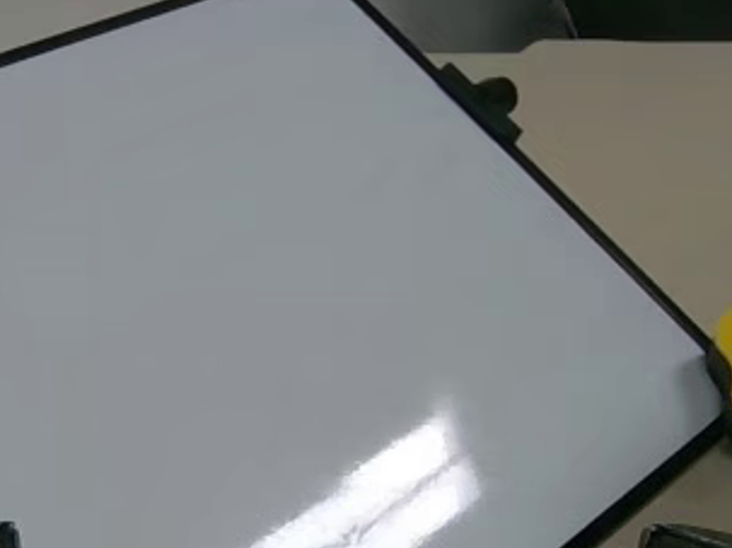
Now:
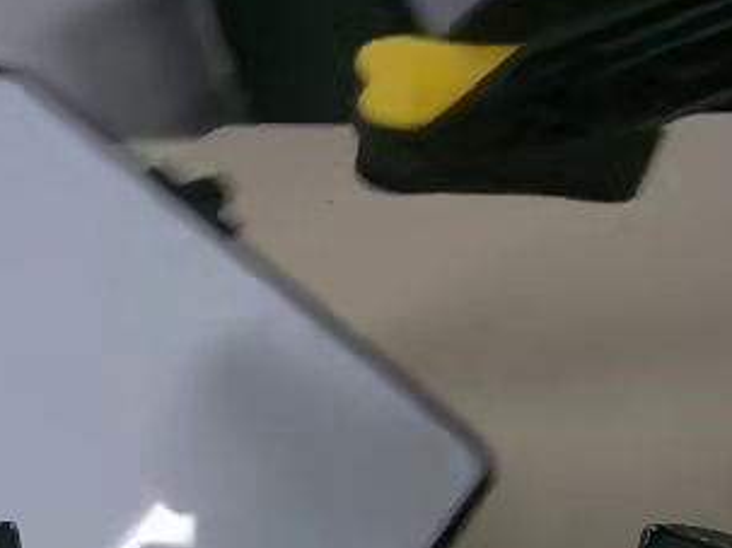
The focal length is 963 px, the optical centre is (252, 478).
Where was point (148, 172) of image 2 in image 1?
[439, 73]
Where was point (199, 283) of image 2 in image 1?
[471, 186]
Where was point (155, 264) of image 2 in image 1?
[431, 163]
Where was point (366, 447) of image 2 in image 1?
[613, 366]
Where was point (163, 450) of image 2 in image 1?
[407, 340]
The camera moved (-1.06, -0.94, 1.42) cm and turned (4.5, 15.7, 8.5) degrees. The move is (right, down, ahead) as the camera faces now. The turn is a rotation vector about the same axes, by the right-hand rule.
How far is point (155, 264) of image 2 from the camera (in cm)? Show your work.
Same point in image 1: (431, 163)
Lens distortion: small
Corrected for the turn = (431, 163) rotated by (-4.5, -15.7, -8.5) degrees = (123, 244)
Parallax in x = 123 − 155 = -32 px
Pixels from centre = 123 − 252 = -129 px
Depth = (focal length × move right − pixels from centre × move ahead) / parallax = (963 × (-1.06) − (-129) × 1.42) / (-32) = (-1020.78 − (-183.18)) / (-32) = -837.6 / (-32) = 26.2 cm
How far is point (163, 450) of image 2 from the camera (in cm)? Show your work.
Same point in image 1: (407, 340)
Lens distortion: small
Corrected for the turn = (407, 340) rotated by (-4.5, -15.7, -8.5) degrees = (126, 415)
Parallax in x = 126 − 163 = -37 px
Pixels from centre = 126 − 252 = -126 px
Depth = (focal length × move right − pixels from centre × move ahead) / parallax = (963 × (-1.06) − (-126) × 1.42) / (-37) = (-1020.78 − (-178.92)) / (-37) = -841.86 / (-37) = 22.8 cm
